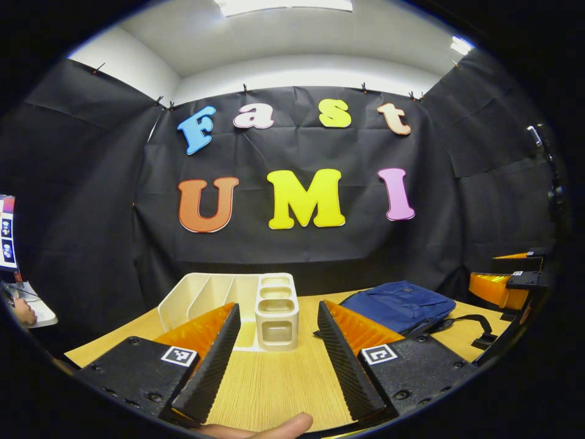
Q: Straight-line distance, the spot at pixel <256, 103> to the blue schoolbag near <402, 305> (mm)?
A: Approx. 1307 mm.
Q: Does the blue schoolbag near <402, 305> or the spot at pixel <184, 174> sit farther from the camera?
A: The spot at pixel <184, 174>.
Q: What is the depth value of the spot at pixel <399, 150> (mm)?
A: Approx. 851 mm.
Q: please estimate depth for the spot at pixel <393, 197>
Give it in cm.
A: Approx. 82.8 cm.
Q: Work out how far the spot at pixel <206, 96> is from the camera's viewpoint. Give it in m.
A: Approx. 0.955 m.
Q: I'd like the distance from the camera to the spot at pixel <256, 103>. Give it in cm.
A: Approx. 94.6 cm.
